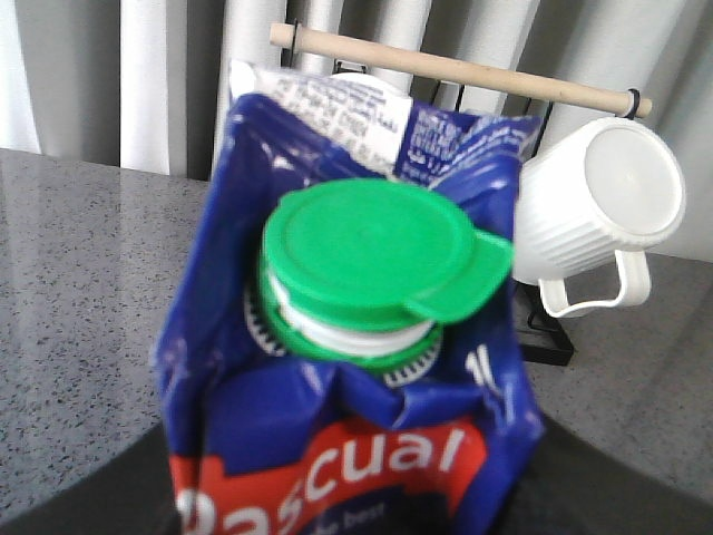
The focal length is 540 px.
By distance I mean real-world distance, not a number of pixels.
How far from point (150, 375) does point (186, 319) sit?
0.27 metres

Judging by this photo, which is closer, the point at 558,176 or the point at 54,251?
the point at 558,176

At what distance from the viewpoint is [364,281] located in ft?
0.21

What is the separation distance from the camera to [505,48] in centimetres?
44.7

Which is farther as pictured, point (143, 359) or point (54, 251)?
point (54, 251)

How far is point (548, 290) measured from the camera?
353mm

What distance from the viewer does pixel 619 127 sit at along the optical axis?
303 mm

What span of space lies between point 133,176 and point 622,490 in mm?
495

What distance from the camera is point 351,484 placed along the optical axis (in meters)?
0.07

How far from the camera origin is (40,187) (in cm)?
44.8

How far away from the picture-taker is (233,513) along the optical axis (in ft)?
0.21

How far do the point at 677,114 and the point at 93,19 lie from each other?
0.53 m

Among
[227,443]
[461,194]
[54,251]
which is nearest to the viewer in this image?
[227,443]

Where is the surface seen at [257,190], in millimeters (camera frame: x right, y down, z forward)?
(-14, -7, 77)

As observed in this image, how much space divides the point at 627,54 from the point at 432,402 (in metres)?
0.47

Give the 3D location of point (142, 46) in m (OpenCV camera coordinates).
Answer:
(-0.176, -0.161, 0.450)

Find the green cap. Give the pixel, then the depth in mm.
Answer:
(378, 260), 68 mm

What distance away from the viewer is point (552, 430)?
7.9cm
